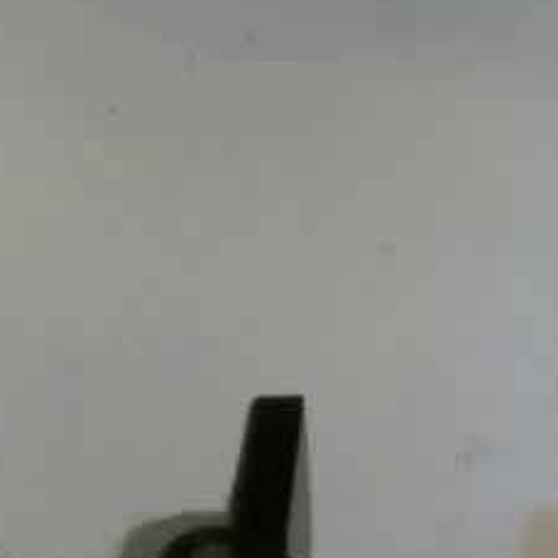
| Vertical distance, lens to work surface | 368 mm |
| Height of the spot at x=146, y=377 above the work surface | 0 mm |
